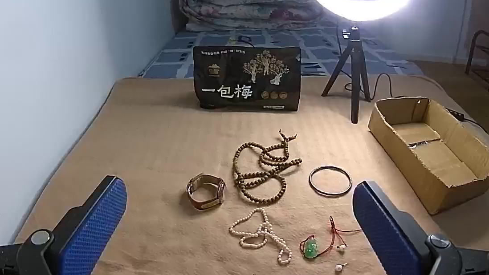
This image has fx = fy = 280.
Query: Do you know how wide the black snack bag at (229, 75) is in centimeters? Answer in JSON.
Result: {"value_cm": 13.0}
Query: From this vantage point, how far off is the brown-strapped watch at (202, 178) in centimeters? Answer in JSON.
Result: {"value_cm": 40.9}
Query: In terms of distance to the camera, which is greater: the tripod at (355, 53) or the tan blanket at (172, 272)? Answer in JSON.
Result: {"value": "tripod"}
